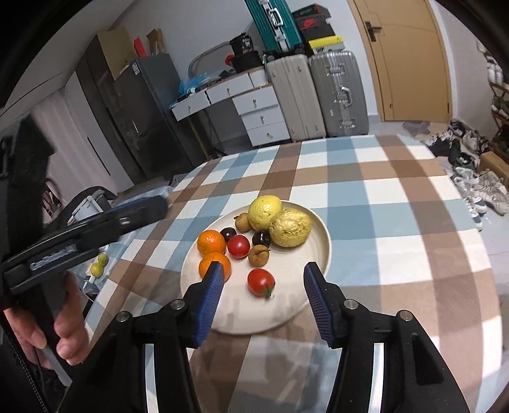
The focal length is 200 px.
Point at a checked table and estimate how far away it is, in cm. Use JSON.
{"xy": [398, 197], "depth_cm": 27.8}
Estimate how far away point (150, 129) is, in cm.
215.6
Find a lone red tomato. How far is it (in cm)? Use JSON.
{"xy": [261, 282], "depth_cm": 22.7}
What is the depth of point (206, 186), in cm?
53.9
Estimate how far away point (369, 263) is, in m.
0.220
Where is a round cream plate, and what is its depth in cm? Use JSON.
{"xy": [318, 254], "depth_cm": 25.0}
